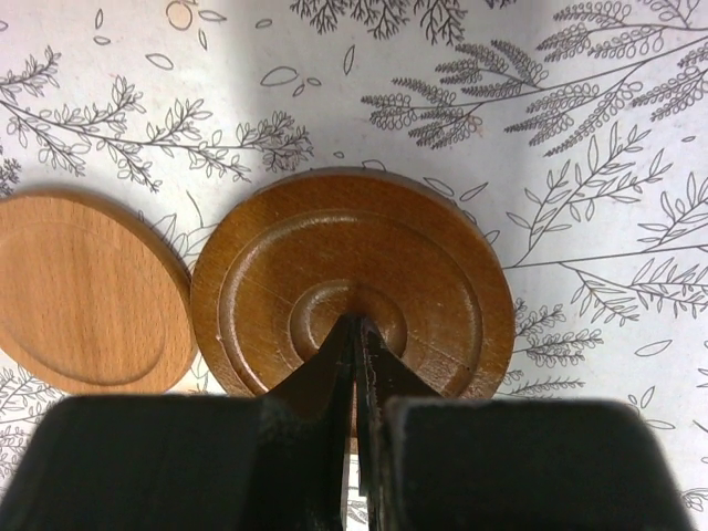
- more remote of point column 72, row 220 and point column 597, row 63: Point column 72, row 220
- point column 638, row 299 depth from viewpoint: 140 millimeters
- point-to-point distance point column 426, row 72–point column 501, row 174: 37 millimeters
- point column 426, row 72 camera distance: 120 millimeters
